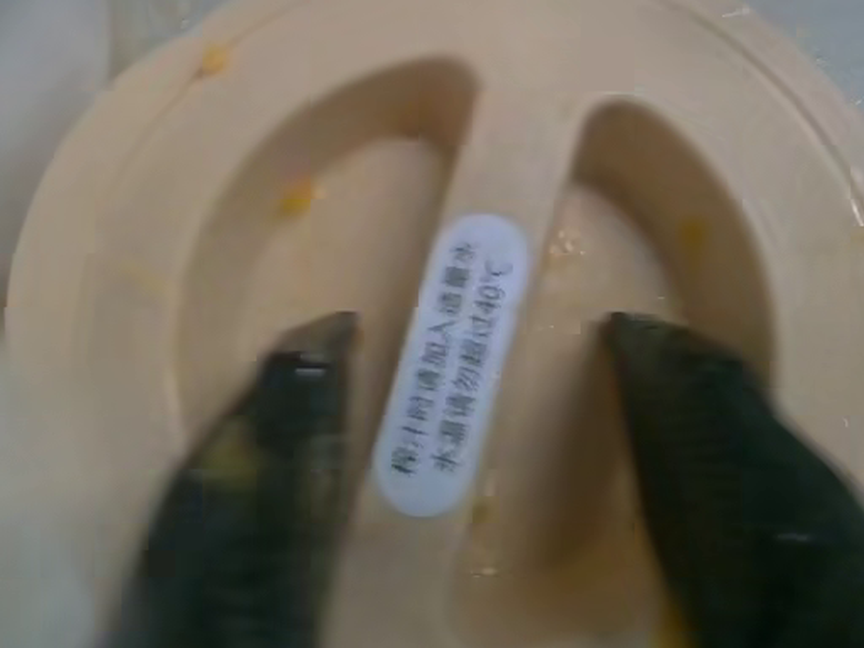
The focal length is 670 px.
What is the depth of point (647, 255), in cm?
10.9
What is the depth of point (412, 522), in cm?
8.6
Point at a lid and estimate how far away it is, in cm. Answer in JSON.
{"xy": [483, 140], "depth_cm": 9.2}
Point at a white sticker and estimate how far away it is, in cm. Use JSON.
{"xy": [427, 453], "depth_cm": 8.4}
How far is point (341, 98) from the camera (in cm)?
10.0
